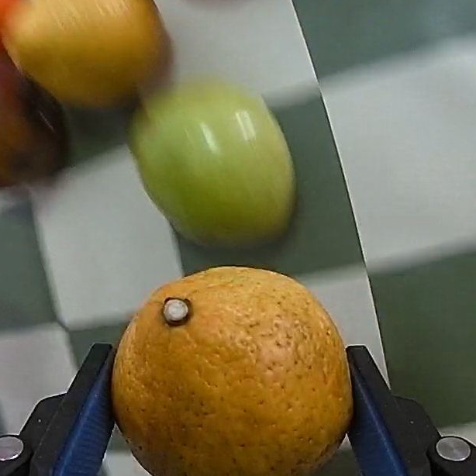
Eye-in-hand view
A grasp on the green fruit at (212, 155) requires a jaw opening of about 4.9 centimeters.
The lemon at (86, 32) has a depth from the camera of 15.9 centimeters.
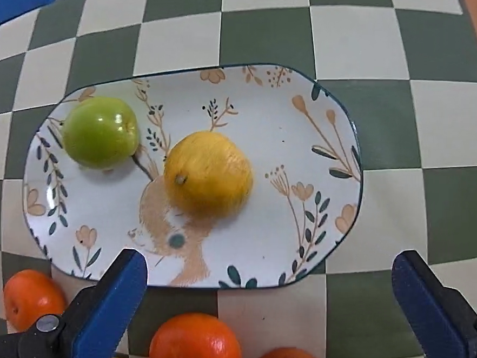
A grasp on the lemon at (209, 173) requires a jaw opening of about 5.5 centimeters.
The green fruit at (100, 132) has a depth from the camera of 20.9 centimeters.
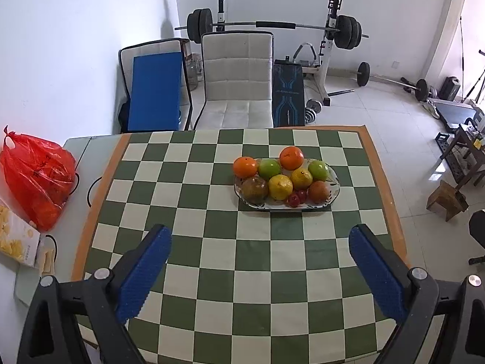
A grasp on the reddish orange fruit at (290, 157) requires a jaw opening of about 6.4 centimeters.
The reddish orange fruit at (290, 157) has a depth from the camera of 57.6 centimeters.
